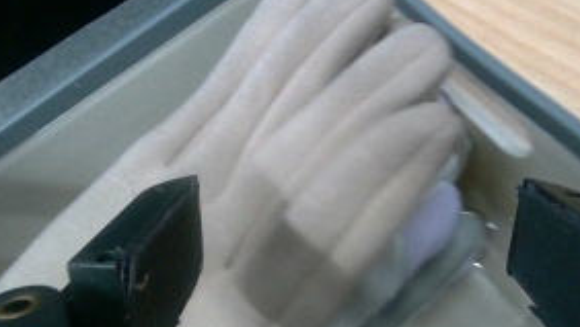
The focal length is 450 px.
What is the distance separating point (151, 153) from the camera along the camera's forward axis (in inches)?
5.57

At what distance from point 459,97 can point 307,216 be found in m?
0.09

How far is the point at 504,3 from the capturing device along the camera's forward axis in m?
0.26

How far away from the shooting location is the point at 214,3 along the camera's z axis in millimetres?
208

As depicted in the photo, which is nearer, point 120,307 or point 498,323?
point 120,307

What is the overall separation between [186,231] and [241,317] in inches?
1.83

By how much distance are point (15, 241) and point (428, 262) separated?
201mm

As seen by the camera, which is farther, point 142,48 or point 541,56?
point 541,56

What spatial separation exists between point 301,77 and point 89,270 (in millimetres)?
99

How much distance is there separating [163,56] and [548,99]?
0.525 ft

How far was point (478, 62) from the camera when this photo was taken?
15.1cm

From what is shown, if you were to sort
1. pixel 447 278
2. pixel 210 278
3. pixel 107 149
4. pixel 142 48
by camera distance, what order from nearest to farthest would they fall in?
1. pixel 210 278
2. pixel 447 278
3. pixel 142 48
4. pixel 107 149

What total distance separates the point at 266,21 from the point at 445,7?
16.1 centimetres

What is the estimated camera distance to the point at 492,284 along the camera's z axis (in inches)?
7.68

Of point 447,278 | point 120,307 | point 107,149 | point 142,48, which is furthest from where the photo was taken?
point 107,149

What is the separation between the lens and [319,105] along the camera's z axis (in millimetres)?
141

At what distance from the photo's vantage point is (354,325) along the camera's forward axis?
156 millimetres

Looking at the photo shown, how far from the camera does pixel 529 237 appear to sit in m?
0.09

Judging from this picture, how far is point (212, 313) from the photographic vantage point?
4.89 inches

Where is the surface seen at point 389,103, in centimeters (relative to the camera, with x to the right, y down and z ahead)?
(3.0, -1.8, 13.3)

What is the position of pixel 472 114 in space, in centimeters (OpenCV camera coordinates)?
(7.1, -1.9, 17.2)

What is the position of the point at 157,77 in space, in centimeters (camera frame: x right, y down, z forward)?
(-6.3, -4.1, 21.7)

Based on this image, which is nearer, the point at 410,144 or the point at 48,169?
the point at 410,144
